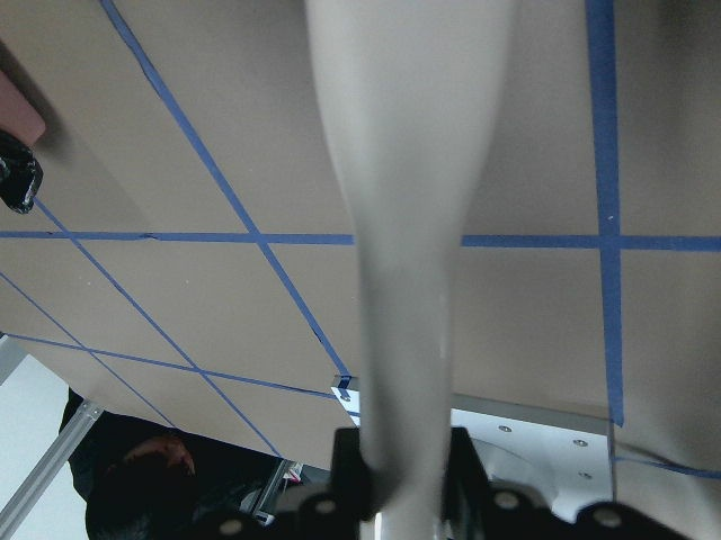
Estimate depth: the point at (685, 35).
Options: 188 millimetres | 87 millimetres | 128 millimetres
188 millimetres
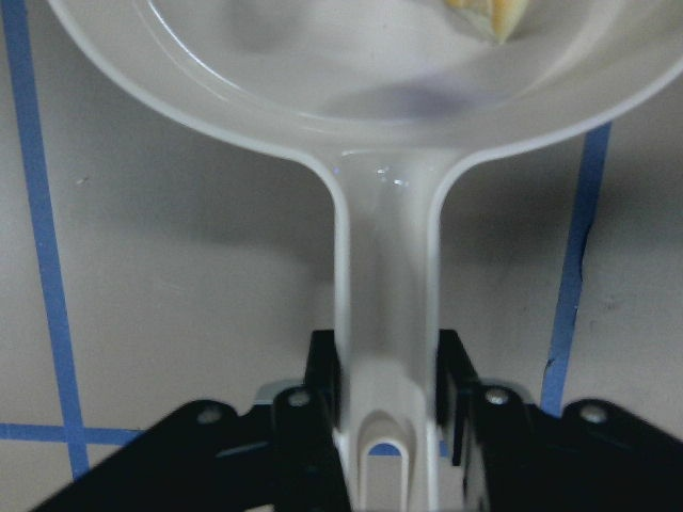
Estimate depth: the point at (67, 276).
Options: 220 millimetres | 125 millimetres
220 millimetres
